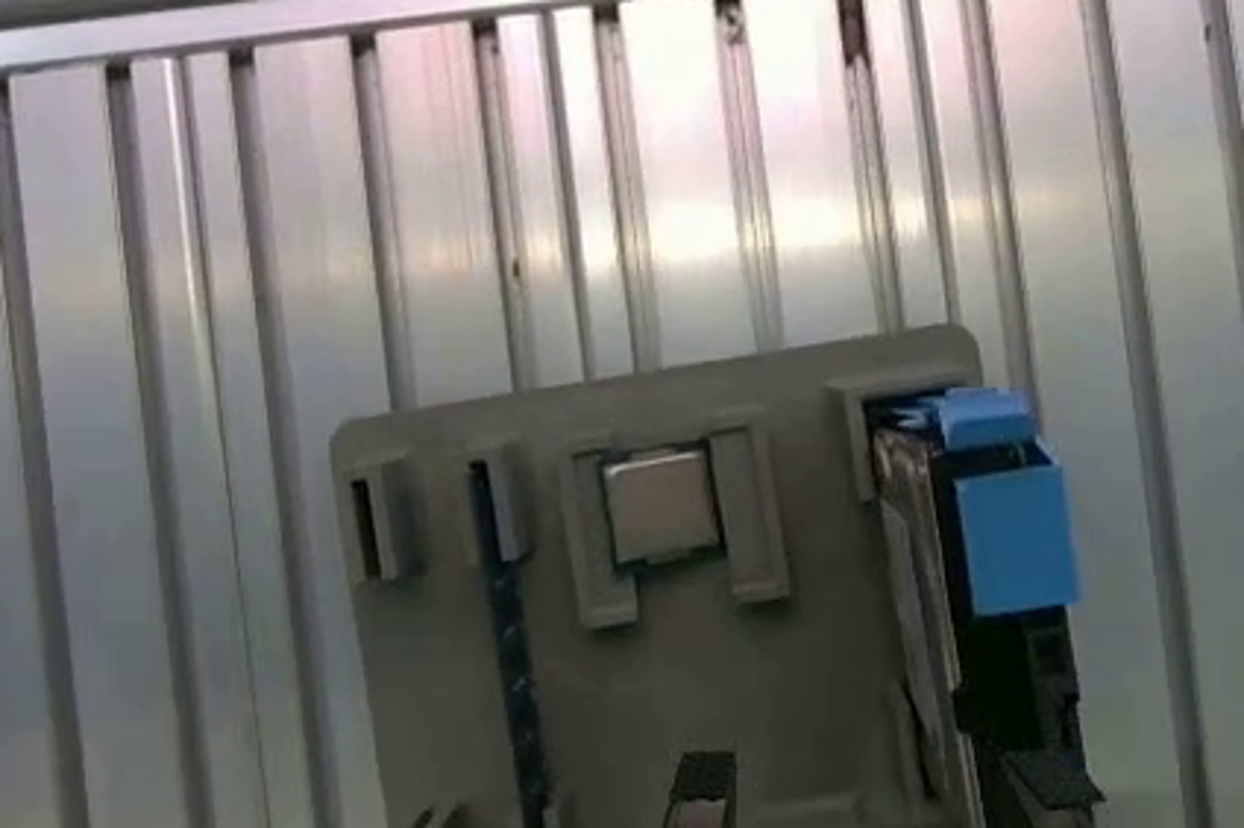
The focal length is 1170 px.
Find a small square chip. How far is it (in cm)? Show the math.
Position in the image: (652, 506)
Edge pixels: (653, 453), (669, 561)
Span in the image = sqrt((669 - 653)^2 + (561 - 453)^2) = 109 px
Real span: about 3.3 cm
Distance from the camera = focal length * real span / span in the image = 1170 * 3.3 / 109 = 35.4 cm
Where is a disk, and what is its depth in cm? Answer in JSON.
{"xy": [996, 532], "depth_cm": 21.7}
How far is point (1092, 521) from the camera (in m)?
0.379
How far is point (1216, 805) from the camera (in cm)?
37.7
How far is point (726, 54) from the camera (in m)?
0.390
